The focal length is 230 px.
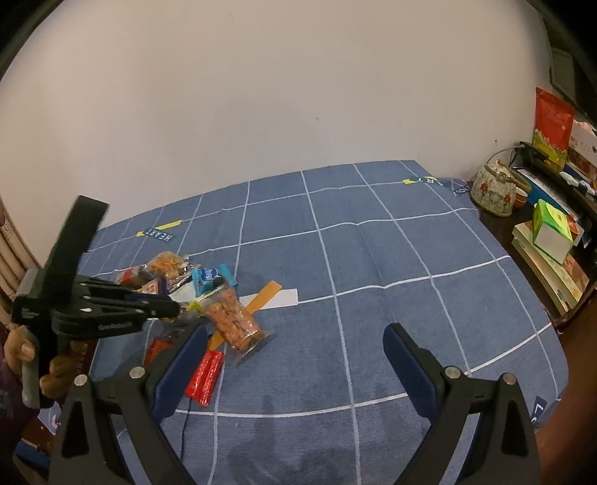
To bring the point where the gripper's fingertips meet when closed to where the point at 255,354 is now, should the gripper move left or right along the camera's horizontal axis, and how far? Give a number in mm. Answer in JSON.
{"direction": "left", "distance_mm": 42}

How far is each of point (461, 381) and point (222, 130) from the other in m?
0.549

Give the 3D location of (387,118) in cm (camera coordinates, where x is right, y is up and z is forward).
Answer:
(21.8, 32.6, 43.3)

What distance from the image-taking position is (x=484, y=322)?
185 mm

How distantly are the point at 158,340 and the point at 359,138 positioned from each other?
0.550 meters

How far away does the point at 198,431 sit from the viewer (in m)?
0.160

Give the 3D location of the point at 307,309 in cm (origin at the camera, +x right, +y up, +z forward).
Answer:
(1.4, -5.6, 25.0)

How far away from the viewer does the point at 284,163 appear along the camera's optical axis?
0.506 m

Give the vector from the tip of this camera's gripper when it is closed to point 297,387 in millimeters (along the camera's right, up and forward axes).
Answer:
(2, -82, 58)

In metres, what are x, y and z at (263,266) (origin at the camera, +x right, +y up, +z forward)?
(-0.043, -0.011, 0.311)

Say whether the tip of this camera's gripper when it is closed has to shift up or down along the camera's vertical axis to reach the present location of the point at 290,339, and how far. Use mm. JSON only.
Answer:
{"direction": "down", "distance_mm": 47}

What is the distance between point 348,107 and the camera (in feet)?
1.374

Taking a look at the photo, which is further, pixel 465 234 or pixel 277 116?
pixel 277 116

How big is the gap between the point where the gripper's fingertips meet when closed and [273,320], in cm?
12.4

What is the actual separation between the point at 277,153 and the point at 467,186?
0.533m

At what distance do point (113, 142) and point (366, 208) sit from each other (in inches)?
24.61

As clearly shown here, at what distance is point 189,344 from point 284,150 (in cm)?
49.0

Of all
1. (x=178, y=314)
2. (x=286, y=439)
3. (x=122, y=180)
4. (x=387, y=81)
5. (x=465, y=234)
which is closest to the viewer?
(x=286, y=439)

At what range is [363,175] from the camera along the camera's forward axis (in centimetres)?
45.9

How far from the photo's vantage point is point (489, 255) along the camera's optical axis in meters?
0.246

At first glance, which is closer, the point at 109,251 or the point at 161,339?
the point at 161,339

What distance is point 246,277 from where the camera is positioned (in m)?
0.300

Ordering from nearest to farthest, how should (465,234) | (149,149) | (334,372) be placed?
(334,372)
(465,234)
(149,149)

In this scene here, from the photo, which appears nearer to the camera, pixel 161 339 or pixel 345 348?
pixel 345 348

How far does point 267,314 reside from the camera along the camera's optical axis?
254mm

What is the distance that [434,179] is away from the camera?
1.355 ft

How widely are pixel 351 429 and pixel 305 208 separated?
0.341 metres
